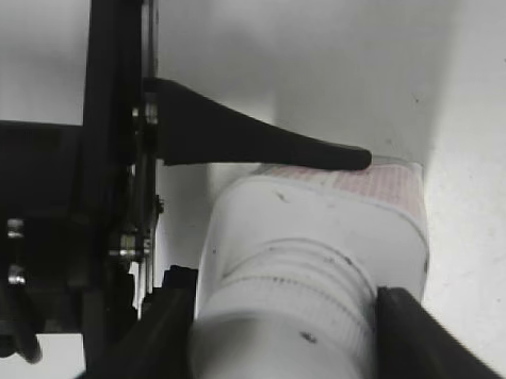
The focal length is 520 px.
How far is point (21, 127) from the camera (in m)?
0.14
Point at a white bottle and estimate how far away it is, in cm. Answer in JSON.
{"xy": [304, 242], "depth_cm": 11.4}
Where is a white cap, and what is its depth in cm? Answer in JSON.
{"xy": [282, 341], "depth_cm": 9.9}
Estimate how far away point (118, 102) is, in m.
0.14
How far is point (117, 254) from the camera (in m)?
0.14
